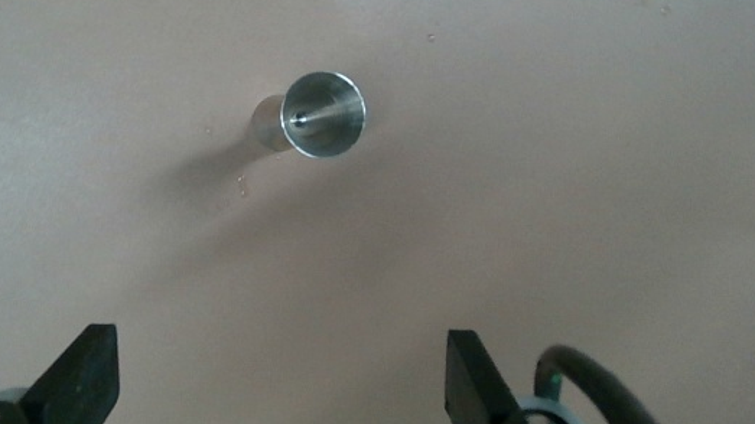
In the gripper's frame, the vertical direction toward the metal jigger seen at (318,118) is up.
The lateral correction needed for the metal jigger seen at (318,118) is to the right.
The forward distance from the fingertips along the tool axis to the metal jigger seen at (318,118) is 159 mm.
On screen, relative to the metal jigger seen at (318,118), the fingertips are lower.
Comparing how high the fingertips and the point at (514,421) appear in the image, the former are higher.
